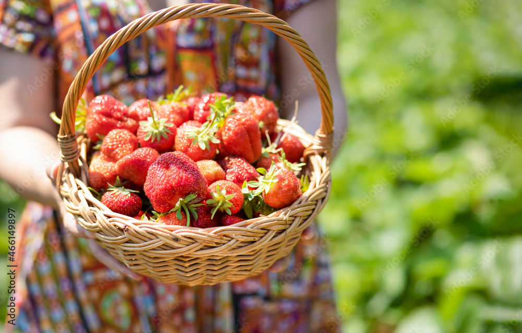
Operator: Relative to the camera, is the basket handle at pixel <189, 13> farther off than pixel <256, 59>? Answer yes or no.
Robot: no
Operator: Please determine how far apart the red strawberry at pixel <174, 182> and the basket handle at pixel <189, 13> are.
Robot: 137 mm
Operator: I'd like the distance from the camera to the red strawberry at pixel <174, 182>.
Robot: 524 mm
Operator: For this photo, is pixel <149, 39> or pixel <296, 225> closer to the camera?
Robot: pixel <296, 225>
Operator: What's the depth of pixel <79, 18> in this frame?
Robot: 633 mm
